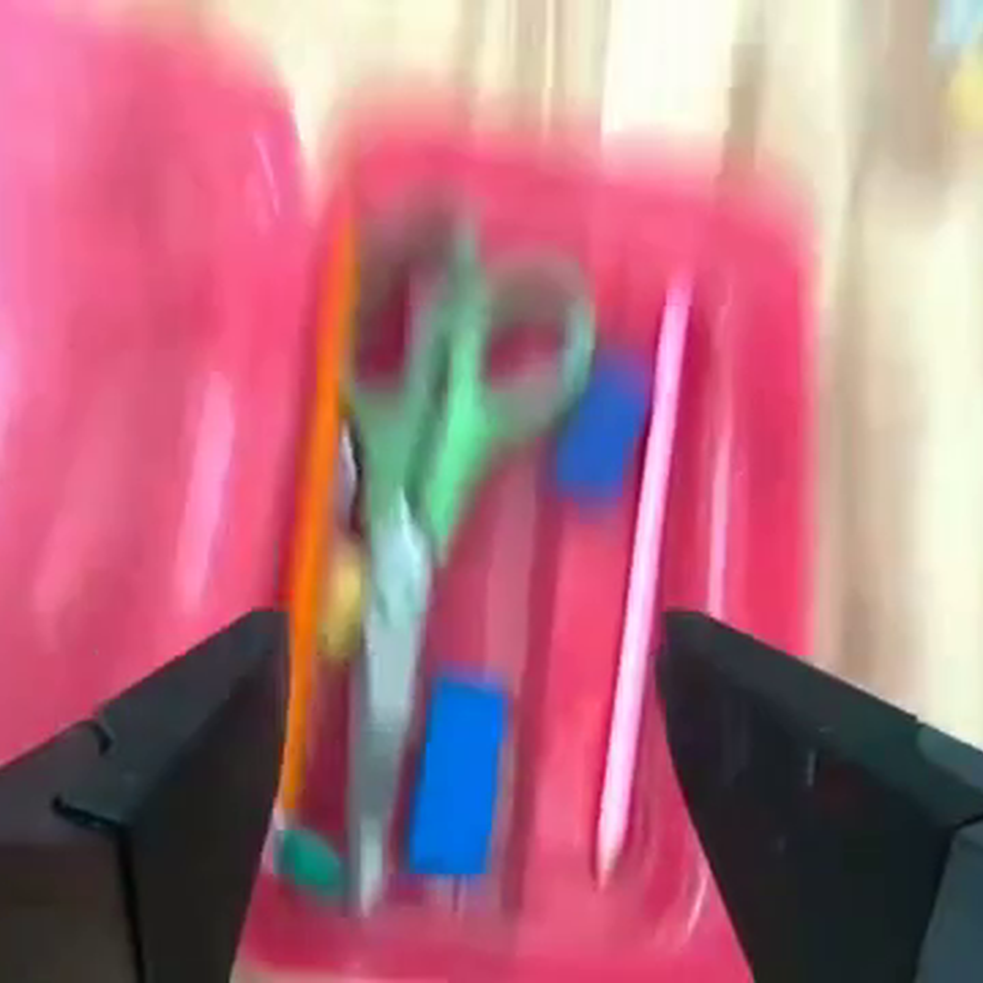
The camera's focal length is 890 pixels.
Input: Consider two statements: the orange pencil at 318,520 is to the right of the pink pencil at 648,547, and the orange pencil at 318,520 is to the left of the pink pencil at 648,547. Which statement fails, the first claim or the second claim?
Output: the first claim
Input: If this image were mirrored left-to-right, would the green-handled scissors at 432,410 then be to the right or left of the pink pencil at 648,547?
Output: right
Input: To get the orange pencil at 318,520 more centred, should the arm rotate the camera a bit right?
Output: no
